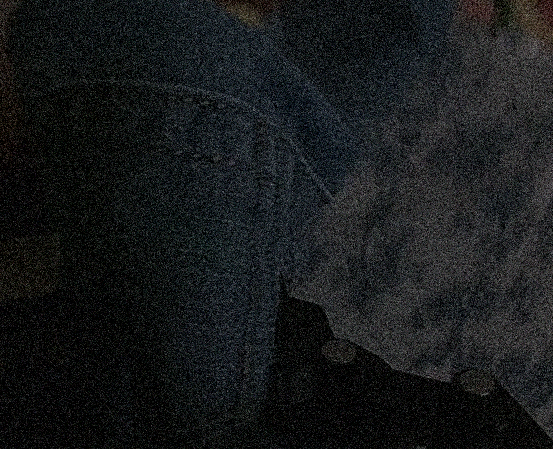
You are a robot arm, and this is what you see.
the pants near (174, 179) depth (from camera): 0.08 meters
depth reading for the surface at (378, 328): 0.29 meters
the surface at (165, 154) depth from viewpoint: 0.08 meters
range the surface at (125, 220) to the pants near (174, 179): 0.01 meters
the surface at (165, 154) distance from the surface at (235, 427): 0.05 meters
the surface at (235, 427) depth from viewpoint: 0.09 meters
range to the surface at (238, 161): 0.08 meters
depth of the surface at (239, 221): 0.09 meters
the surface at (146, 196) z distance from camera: 0.08 meters
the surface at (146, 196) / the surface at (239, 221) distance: 0.02 meters
